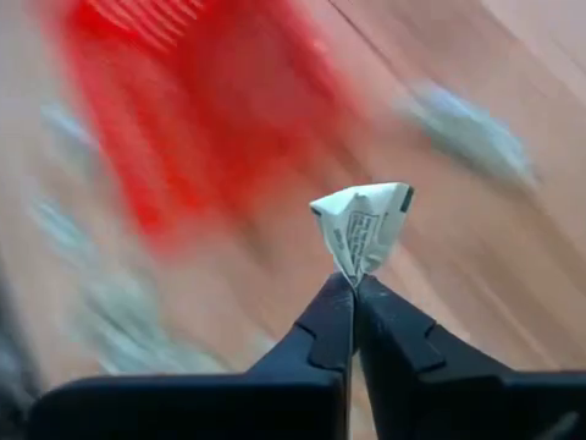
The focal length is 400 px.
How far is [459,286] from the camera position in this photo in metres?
0.163

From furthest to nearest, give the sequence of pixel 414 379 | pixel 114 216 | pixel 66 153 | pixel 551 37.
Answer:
pixel 66 153, pixel 114 216, pixel 551 37, pixel 414 379

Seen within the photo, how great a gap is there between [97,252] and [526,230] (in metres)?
0.276

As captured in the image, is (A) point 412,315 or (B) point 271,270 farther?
(B) point 271,270

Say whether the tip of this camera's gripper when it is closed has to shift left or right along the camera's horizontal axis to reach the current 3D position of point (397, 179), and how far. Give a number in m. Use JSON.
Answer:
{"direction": "right", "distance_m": 0.030}

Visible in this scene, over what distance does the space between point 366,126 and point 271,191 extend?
6.1cm

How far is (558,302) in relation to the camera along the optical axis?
144mm

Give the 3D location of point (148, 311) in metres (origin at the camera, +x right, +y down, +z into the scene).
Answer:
(-0.093, 0.059, 0.264)

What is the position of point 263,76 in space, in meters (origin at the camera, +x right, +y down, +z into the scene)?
(-0.016, -0.077, 0.215)

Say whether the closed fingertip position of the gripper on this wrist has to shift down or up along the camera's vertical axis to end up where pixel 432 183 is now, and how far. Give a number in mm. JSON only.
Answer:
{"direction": "up", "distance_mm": 34}

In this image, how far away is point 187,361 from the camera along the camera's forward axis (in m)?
0.241

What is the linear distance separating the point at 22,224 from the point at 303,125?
284mm

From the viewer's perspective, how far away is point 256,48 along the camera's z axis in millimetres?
217

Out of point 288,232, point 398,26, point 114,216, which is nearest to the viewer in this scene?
point 398,26

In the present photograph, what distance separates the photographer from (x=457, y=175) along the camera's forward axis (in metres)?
0.164

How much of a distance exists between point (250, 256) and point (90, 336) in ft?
0.529

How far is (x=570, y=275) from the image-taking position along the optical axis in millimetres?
142

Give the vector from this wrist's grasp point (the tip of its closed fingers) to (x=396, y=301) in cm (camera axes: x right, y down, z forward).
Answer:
(0.5, -0.1, -2.3)

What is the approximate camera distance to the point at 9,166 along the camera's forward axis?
365mm

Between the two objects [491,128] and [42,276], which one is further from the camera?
[42,276]

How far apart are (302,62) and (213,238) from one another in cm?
11.0

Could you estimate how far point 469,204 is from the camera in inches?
6.34

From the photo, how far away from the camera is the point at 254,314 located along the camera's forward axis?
22.1 centimetres

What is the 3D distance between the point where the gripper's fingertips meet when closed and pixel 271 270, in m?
0.111

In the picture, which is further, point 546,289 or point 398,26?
point 398,26

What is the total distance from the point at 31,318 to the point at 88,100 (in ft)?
0.623

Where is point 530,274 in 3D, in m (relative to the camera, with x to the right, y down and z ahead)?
(0.093, 0.021, 0.149)
